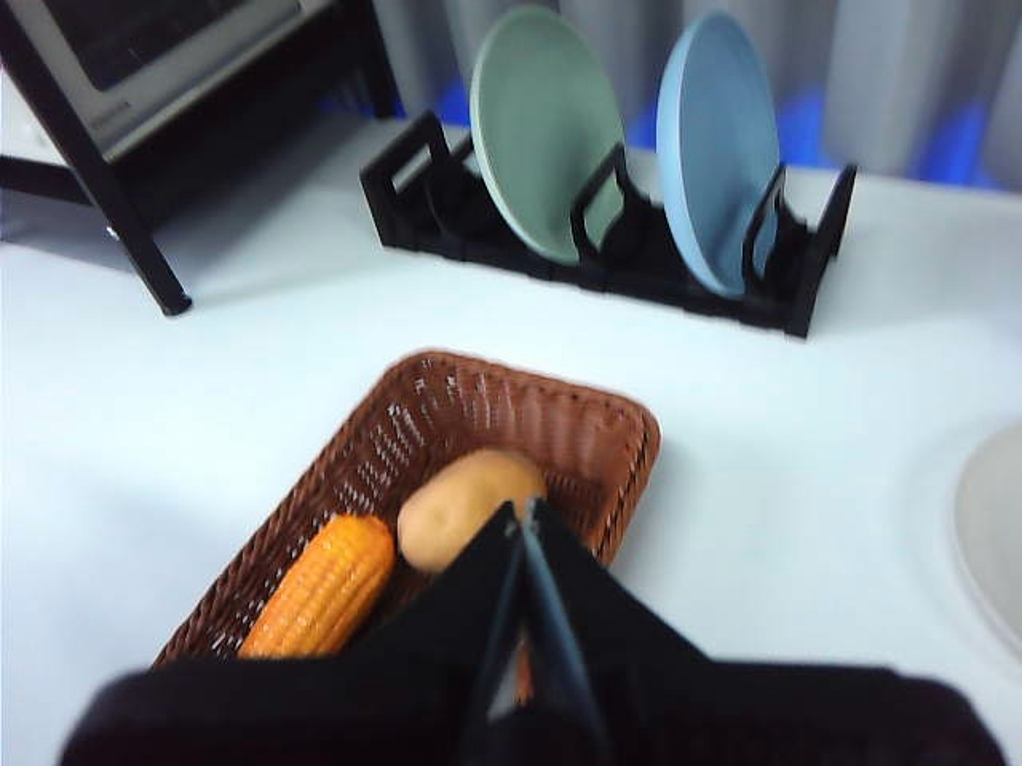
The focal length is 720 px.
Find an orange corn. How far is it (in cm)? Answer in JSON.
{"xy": [331, 586], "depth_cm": 39.2}
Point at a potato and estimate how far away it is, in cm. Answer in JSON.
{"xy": [449, 509], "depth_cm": 39.8}
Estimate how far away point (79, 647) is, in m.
0.458
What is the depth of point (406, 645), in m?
0.080
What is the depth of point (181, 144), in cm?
66.7
